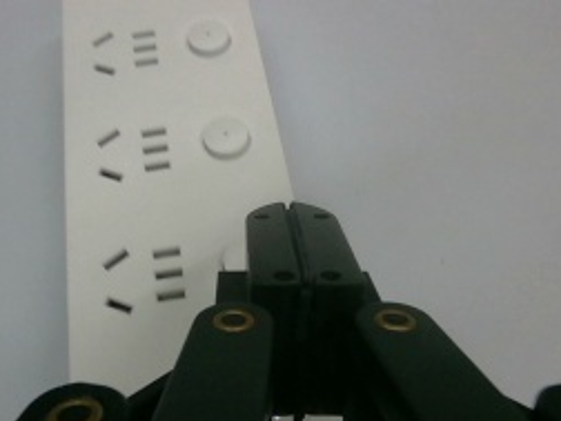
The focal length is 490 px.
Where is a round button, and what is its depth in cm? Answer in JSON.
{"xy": [210, 38], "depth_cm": 17.0}
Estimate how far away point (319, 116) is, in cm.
19.4
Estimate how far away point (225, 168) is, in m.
0.152
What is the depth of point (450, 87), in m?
0.197
